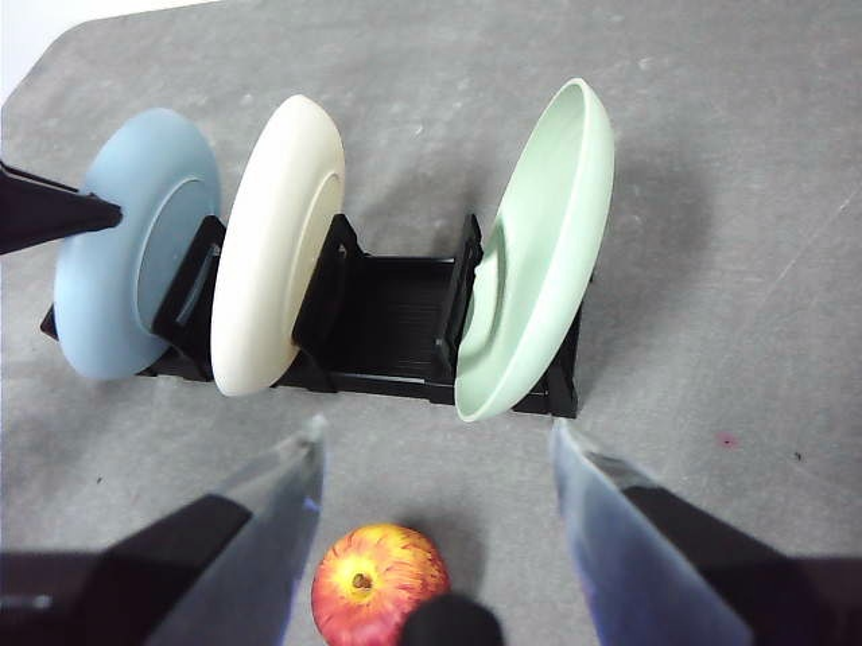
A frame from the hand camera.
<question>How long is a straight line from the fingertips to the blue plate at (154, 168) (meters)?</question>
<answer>0.332 meters</answer>
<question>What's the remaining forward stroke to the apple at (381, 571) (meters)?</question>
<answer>0.131 meters</answer>
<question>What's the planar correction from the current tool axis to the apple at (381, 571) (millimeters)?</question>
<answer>left by 31 millimeters and down by 162 millimeters</answer>
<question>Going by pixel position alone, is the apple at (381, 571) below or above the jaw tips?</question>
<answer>below</answer>
